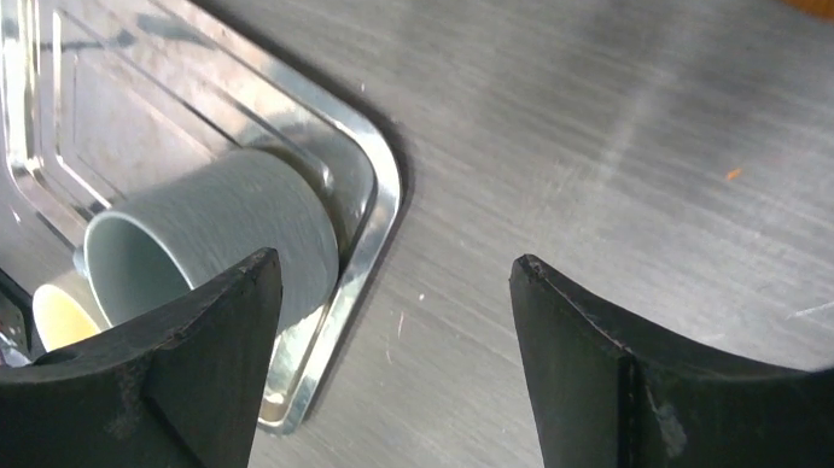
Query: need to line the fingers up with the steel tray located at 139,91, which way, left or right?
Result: left
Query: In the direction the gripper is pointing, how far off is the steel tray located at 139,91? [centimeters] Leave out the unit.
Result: 18.3
